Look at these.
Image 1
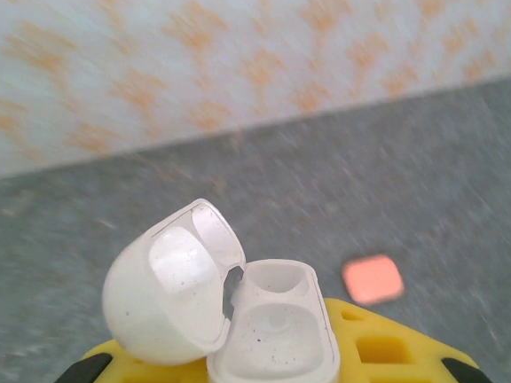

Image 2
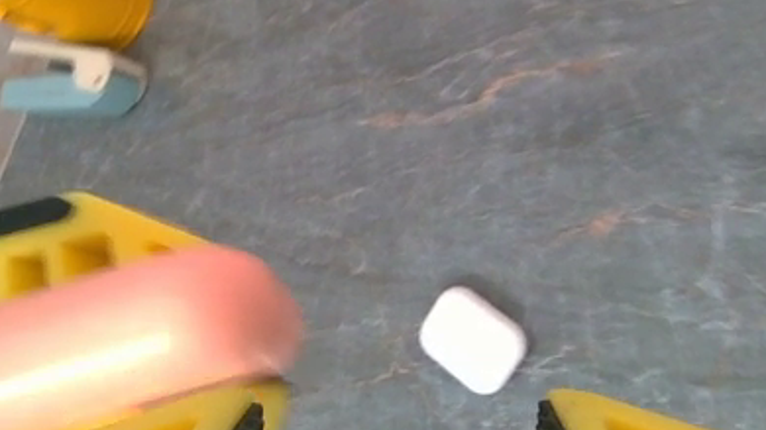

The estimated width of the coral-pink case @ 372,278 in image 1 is 62 mm.
